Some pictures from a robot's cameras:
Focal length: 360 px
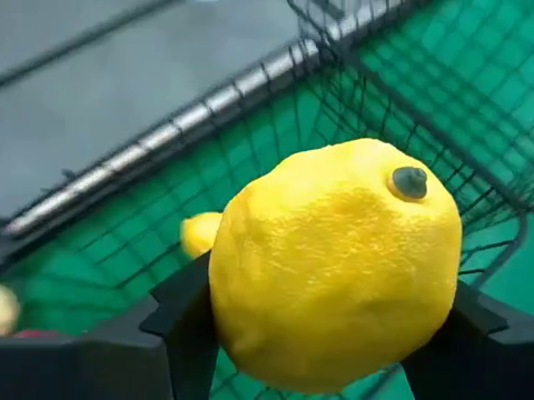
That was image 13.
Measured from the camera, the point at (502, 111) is 40.3cm away.
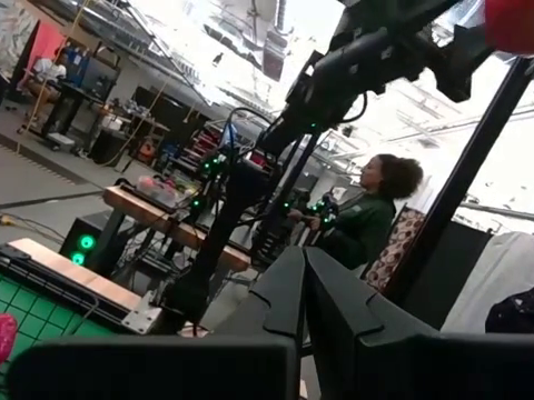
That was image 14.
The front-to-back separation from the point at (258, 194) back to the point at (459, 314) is 211.3cm.
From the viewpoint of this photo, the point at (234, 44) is 502.3cm away.
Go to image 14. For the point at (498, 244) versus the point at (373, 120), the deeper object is the point at (373, 120).
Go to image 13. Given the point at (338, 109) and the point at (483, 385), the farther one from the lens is the point at (338, 109).
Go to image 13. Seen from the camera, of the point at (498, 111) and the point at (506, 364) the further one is the point at (498, 111).
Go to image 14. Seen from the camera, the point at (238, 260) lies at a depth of 169.5cm.
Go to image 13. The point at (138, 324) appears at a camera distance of 6.2cm.
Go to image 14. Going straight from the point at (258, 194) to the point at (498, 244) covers 297.3cm.
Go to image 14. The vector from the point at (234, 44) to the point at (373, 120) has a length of 220.0cm.
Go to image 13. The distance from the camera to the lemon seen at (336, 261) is 6.6cm.
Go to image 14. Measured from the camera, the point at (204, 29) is 510.0cm away.
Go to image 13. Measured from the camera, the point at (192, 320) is 7.2cm away.
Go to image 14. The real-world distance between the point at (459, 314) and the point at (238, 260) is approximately 209.1cm.
